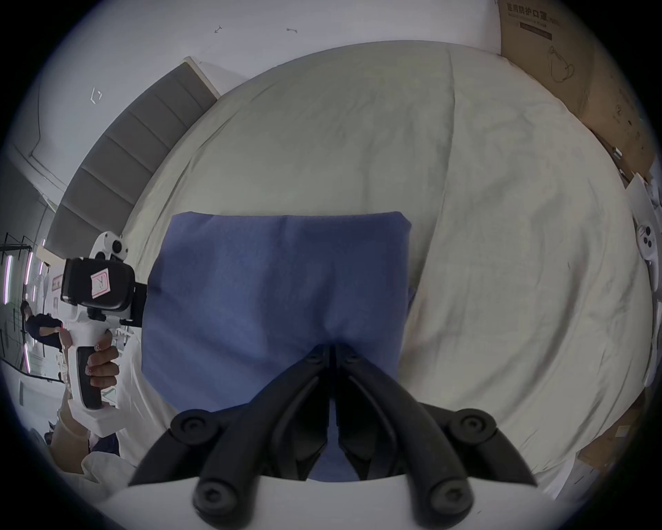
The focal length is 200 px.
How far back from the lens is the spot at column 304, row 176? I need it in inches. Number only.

7.4

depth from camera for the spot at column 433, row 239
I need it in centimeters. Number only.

12.7

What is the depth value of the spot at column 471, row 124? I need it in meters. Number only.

0.150

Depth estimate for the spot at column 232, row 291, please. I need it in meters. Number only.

0.159

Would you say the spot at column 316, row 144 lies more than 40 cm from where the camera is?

No.

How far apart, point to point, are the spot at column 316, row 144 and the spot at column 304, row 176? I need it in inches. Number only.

2.1

